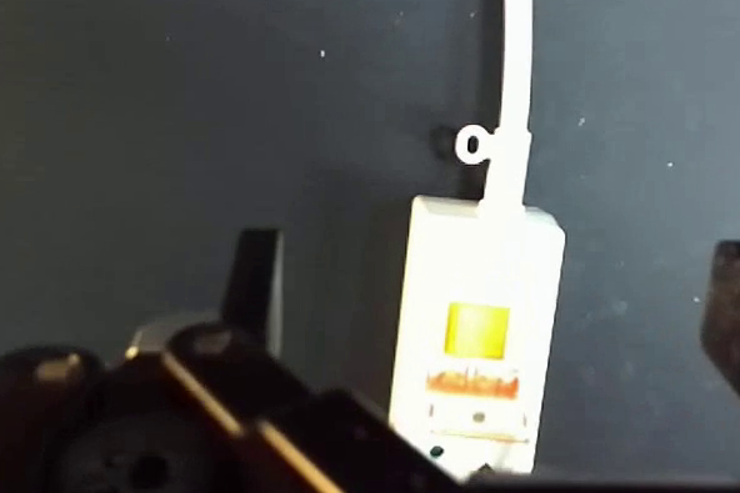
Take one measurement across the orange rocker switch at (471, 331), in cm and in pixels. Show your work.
True size ~ 2.1 cm
Edge pixels: (446, 329), (506, 334)
Size in the image = sqrt((506 - 446)**2 + (334 - 329)**2) = 60 px
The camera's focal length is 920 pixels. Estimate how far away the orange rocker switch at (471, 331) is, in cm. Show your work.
Depth = focal length * true size / size in the image = 920 * 2.1 / 60 = 32.2 cm
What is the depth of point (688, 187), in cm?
34.2
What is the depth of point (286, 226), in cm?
34.9
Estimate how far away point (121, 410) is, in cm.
11.3
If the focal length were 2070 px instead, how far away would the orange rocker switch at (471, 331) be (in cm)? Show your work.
Depth = focal length * true size / size in the image = 2070 * 2.1 / 60 = 72.5 cm
